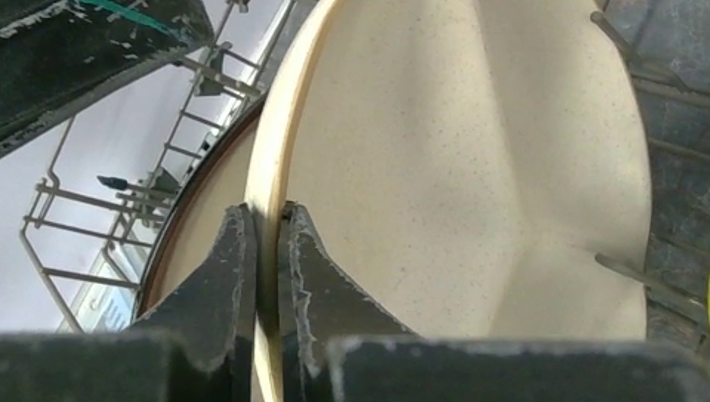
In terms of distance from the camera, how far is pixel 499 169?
23.1 centimetres

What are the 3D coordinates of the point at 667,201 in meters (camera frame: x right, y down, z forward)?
(0.153, -0.001, 0.335)

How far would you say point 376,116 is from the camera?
0.182 metres

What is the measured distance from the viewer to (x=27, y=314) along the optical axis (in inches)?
25.60

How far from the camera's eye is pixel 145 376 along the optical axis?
0.110 feet

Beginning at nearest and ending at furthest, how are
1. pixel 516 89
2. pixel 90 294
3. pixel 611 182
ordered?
pixel 516 89
pixel 611 182
pixel 90 294

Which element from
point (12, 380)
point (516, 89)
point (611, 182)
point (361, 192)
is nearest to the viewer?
point (12, 380)

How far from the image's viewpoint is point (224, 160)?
210mm

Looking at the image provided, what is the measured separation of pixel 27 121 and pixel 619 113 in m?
0.216

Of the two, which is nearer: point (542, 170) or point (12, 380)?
point (12, 380)

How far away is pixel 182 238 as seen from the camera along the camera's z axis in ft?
0.696

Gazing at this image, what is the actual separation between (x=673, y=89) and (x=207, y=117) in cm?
33.3

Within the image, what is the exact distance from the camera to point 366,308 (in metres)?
0.088

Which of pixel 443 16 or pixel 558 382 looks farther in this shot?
pixel 443 16

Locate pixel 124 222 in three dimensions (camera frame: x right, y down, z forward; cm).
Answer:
(-19.4, 1.8, 52.4)

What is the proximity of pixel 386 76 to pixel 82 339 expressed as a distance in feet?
0.513

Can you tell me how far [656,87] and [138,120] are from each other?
0.455 m

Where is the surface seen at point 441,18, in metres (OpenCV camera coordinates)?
(0.026, -0.056, 0.195)

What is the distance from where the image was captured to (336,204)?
0.567 ft

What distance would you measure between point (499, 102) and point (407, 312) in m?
0.079

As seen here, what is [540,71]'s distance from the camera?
23.9cm

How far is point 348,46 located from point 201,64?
13.34 inches

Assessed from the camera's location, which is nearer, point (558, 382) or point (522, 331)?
point (558, 382)
